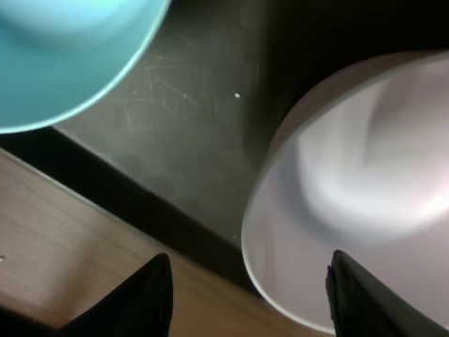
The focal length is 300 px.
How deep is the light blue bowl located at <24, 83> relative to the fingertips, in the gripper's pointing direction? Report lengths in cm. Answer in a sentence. Along the gripper's pointing direction, the light blue bowl located at <24, 83> lies ahead of the fingertips by 3 centimetres.
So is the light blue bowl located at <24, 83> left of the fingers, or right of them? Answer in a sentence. Relative to my fingers, the light blue bowl located at <24, 83> is on my left.
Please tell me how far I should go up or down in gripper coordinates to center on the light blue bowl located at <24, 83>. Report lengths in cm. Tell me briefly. Move the gripper 6 centimetres up.
